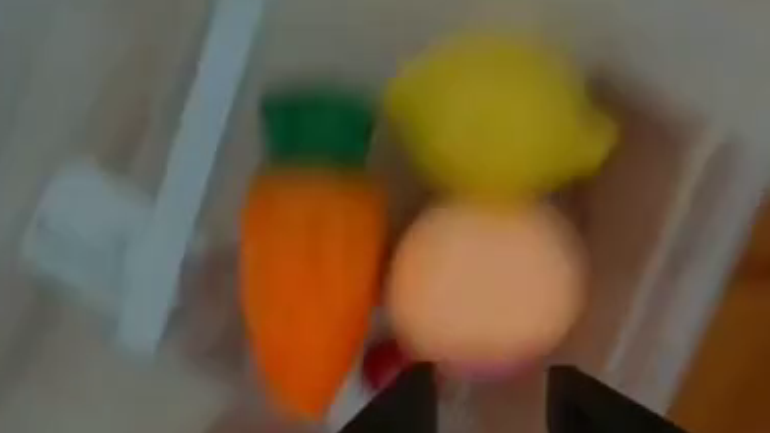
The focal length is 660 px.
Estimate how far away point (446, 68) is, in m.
0.169
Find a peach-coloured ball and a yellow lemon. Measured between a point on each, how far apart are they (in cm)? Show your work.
Peach-coloured ball: at (485, 282), depth ≈ 17.2 cm
Yellow lemon: at (495, 113), depth ≈ 16.7 cm
Gap across the image ≈ 4.3 cm
Depth gap = 17.2 - 16.7 = 0.5 cm
Total distance = sqrt(gap across the image^2 + depth gap^2) = sqrt(4.3^2 + 0.5^2) = 4.3 cm
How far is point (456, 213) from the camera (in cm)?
17.5
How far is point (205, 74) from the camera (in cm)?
19.2
